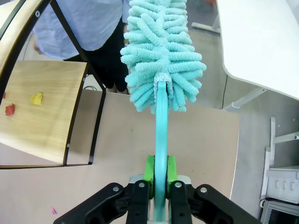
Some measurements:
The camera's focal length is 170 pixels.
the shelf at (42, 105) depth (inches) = 11.2
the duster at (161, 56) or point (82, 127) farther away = point (82, 127)
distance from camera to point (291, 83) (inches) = 19.7
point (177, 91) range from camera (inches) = 5.4
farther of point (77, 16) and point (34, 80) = point (77, 16)
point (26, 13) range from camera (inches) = 4.7
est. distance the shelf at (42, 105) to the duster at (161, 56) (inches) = 10.7
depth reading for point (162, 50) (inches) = 5.1
